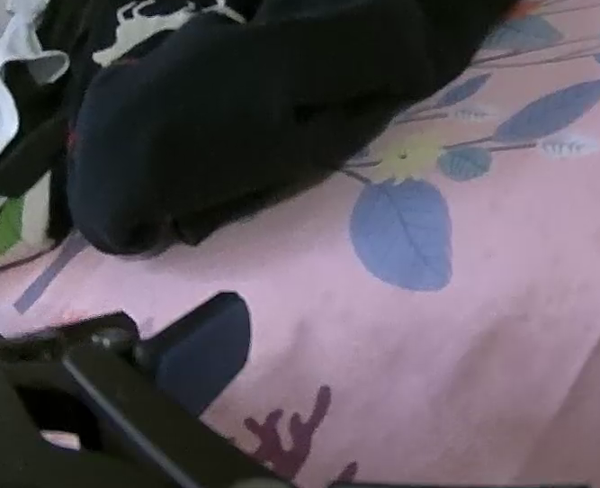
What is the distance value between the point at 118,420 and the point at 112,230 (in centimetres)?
21.9

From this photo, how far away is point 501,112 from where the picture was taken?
0.254 metres

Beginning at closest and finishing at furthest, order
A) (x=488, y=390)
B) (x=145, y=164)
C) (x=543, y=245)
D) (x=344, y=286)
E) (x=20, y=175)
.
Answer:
(x=488, y=390) < (x=543, y=245) < (x=344, y=286) < (x=145, y=164) < (x=20, y=175)

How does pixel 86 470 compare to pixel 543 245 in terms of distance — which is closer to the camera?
pixel 86 470

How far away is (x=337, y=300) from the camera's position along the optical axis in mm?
216

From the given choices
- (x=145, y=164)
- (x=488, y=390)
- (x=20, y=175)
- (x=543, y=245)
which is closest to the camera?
(x=488, y=390)

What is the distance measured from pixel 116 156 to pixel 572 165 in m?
0.181

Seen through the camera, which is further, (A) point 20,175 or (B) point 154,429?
(A) point 20,175

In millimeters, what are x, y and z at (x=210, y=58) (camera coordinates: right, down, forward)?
(-37, -71, 258)

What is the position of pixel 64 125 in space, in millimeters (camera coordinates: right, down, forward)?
(-133, -60, 353)

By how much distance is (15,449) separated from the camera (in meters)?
0.067

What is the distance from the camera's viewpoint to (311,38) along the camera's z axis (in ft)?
0.855

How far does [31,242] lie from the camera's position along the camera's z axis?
0.357m

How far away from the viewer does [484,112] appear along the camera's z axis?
0.261m

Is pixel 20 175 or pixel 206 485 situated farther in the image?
pixel 20 175

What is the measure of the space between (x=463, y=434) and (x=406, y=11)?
0.637ft

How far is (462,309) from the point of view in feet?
0.606

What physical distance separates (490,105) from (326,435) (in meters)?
0.155

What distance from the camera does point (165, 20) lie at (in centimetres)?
36.0

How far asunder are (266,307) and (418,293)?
0.058m

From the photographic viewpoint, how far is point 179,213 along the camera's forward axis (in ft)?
0.903

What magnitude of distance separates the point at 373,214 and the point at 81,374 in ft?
0.552

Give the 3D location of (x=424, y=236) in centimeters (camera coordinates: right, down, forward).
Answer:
(4.1, -0.2, 21.8)
